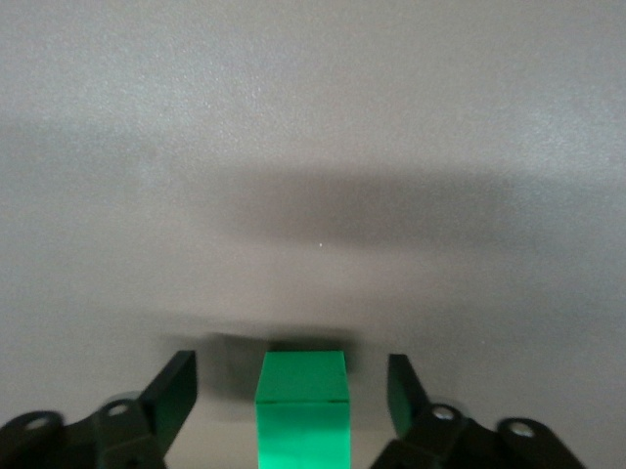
Is point (x=194, y=190) in excess of 9 in from the lens?
no
distance from camera to point (x=289, y=64) (inches)? Round it.
roughly 5 in
what is distance of point (x=200, y=161) to the camera
Use inches. Round it.
roughly 6 in
What's the camera depth reading for point (x=287, y=127) (inches)? Round it.
roughly 6 in
please estimate depth for point (x=578, y=114)
Use inches. Round it.
roughly 5 in
Between point (x=347, y=49) and point (x=200, y=161), how far is it (inches)? Round it.
roughly 3 in
What's the camera depth reading for point (x=591, y=207) (inches)? Round it.
roughly 6 in
I want to know how far point (x=347, y=49) is from the camera. Use inches. Round it.
roughly 5 in
